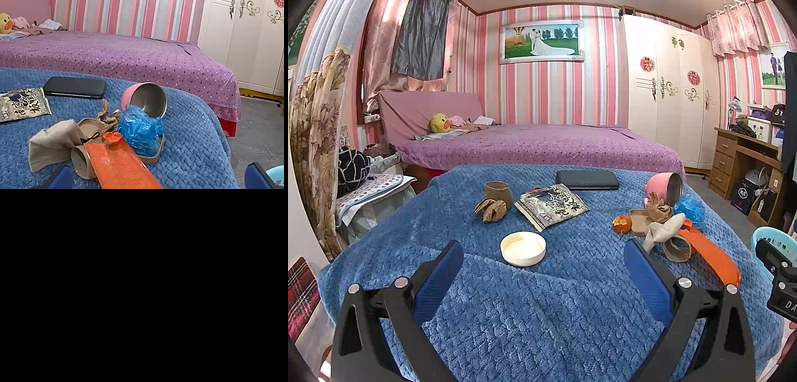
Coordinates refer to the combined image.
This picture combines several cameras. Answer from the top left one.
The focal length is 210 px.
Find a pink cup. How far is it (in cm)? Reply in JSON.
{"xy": [145, 100], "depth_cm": 42.4}
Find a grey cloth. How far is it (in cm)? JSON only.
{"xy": [55, 143], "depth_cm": 21.1}
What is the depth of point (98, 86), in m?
0.492
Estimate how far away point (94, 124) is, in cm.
35.6
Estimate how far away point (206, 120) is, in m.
0.453
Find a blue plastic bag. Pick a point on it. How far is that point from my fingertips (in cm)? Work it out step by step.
Where the fingertips would meet: at (159, 160), depth: about 12.9 cm
Blue plastic bag: at (141, 130), depth: about 27.4 cm
Ahead = object depth - fingertip depth = 27.4 - 12.9 = 14.5 cm
Right of the fingertips: about -2.3 cm
Down from the fingertips: about -0.1 cm
Total distance = sqrt(ahead^2 + right^2 + down^2) = sqrt(14.5^2 + (-2.3)^2 + (-0.1)^2) = 14.7 cm
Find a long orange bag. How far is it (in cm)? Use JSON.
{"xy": [131, 187], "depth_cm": 20.7}
